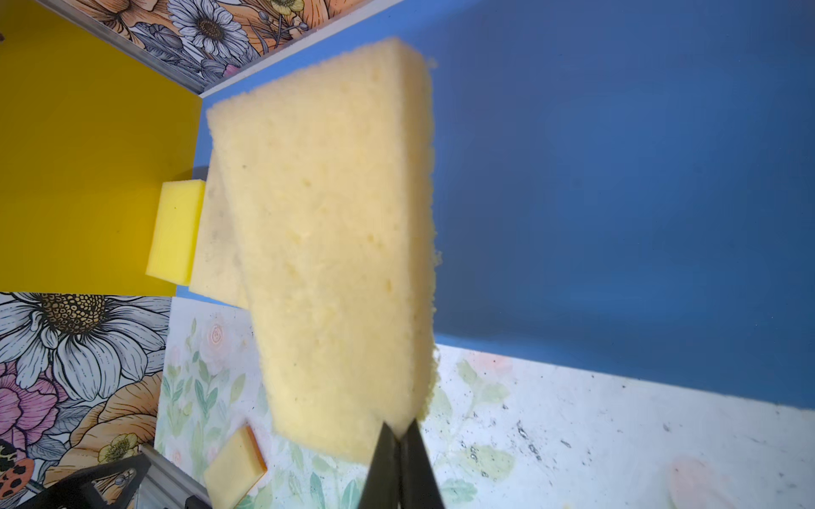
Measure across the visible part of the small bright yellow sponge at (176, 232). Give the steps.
Real size ≈ 8.3 cm
Edges: (167, 280), (186, 181)
Apparent size = √((186 - 167)² + (280 - 181)²) = 101 px
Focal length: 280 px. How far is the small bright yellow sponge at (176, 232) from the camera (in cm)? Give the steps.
Distance from the camera = focal length × real size / apparent size = 280 × 8.3 / 101 = 23.0 cm
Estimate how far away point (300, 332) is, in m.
0.096
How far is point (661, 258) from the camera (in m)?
0.109
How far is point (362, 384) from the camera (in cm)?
8.7
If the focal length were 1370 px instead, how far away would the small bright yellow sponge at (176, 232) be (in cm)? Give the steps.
Distance from the camera = focal length × real size / apparent size = 1370 × 8.3 / 101 = 112.6 cm
